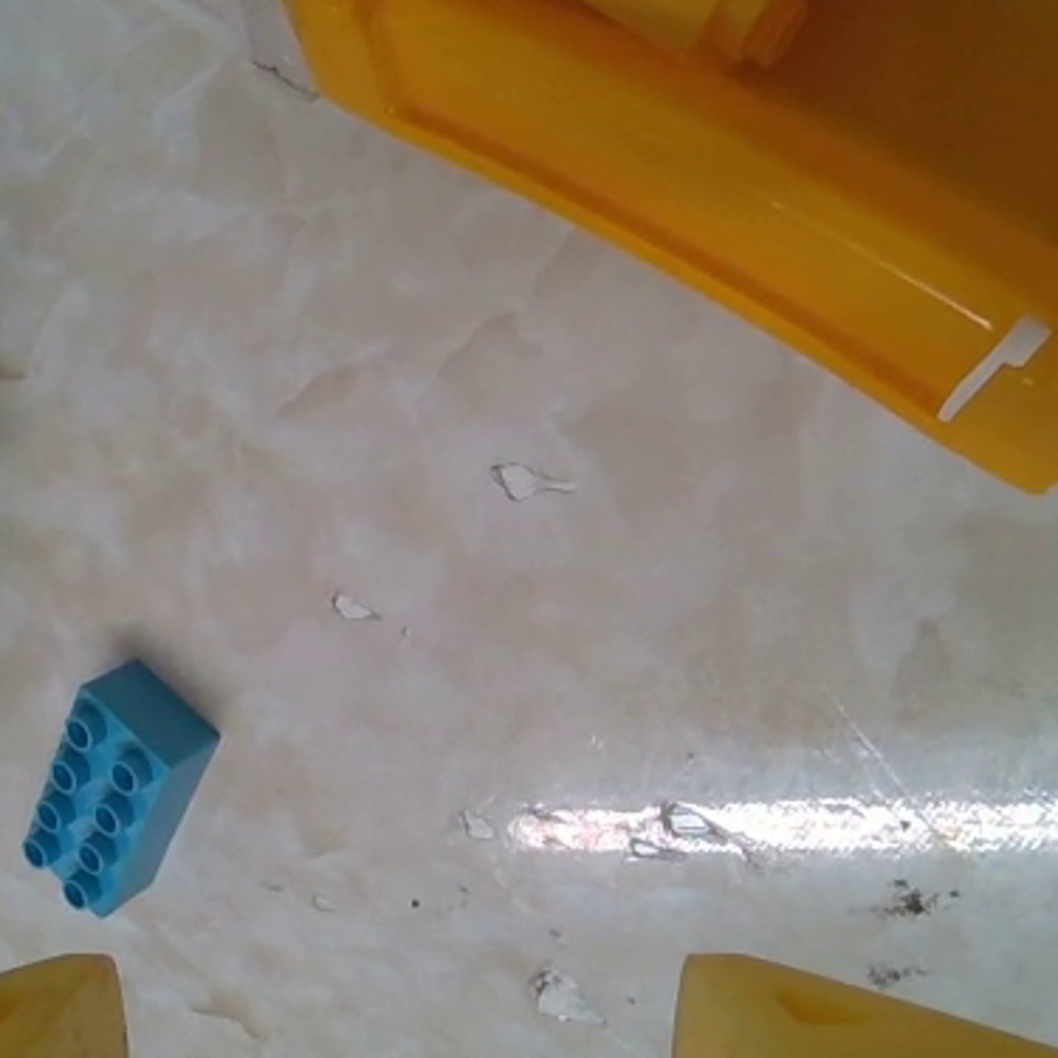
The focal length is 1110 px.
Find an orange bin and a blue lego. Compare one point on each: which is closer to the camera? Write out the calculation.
Orange bin: pixel (966, 142), depth ≈ 15.3 cm
Blue lego: pixel (131, 760), depth ≈ 26.3 cm
Depths: 15.3 < 26.3
Answer: orange bin
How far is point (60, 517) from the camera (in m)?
0.28
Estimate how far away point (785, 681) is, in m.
0.19
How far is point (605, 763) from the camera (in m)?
0.22
